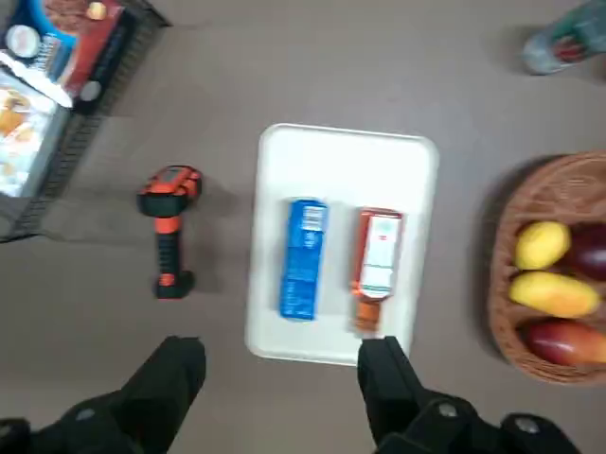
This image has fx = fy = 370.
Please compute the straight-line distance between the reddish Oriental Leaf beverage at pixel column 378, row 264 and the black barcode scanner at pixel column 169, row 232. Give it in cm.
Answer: The distance is about 29.5 cm.
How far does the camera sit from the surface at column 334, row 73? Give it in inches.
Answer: About 21.2 in.
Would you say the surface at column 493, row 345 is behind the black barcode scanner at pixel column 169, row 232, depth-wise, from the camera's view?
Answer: Yes.
